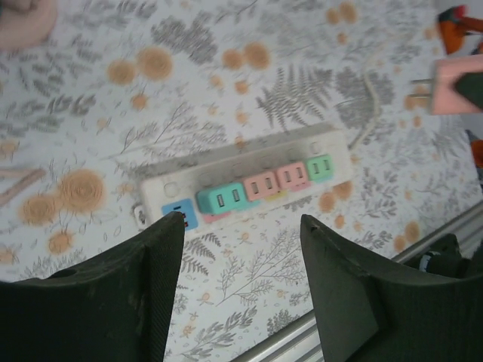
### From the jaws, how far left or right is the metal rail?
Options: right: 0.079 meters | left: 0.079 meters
right: 0.079 meters

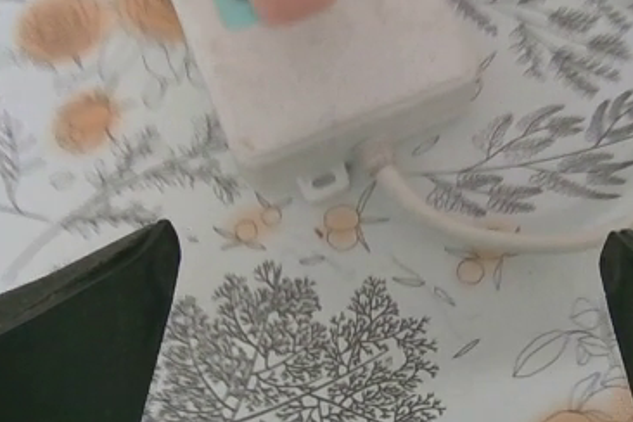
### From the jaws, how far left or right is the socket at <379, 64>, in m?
Left: 0.004 meters

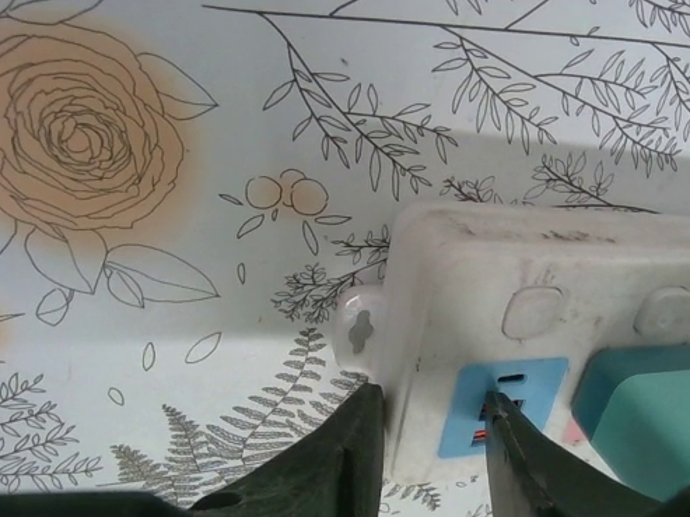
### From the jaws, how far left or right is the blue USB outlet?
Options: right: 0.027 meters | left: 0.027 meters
right: 0.027 meters

